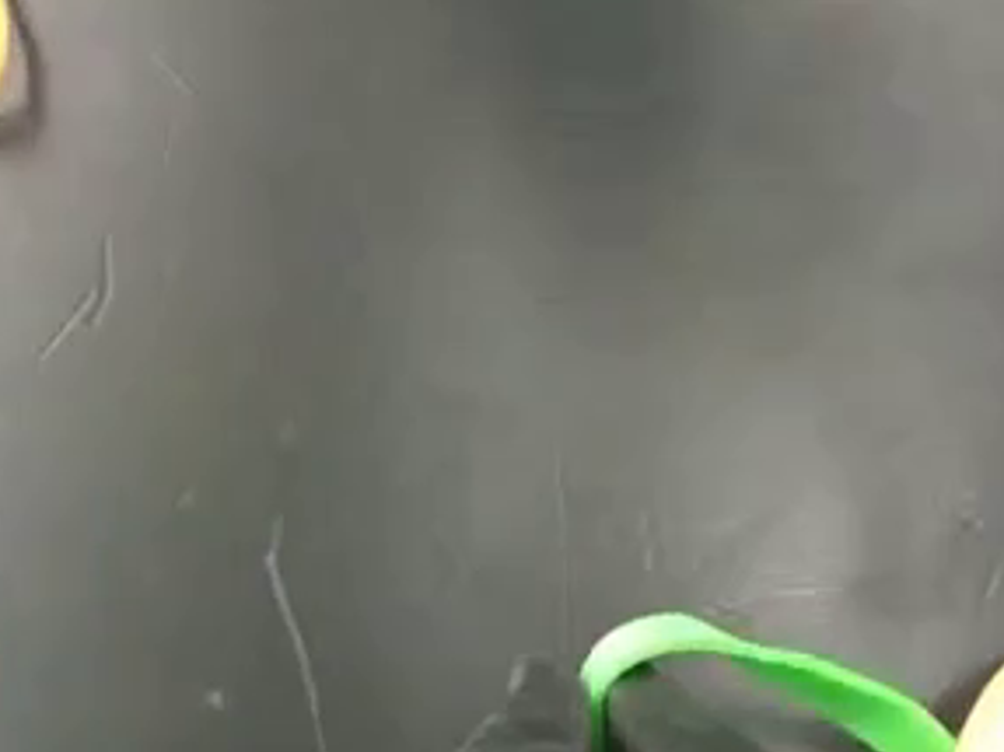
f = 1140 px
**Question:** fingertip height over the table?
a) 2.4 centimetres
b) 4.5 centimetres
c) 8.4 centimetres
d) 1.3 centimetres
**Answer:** a

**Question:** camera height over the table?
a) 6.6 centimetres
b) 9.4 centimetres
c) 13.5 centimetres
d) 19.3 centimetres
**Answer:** c

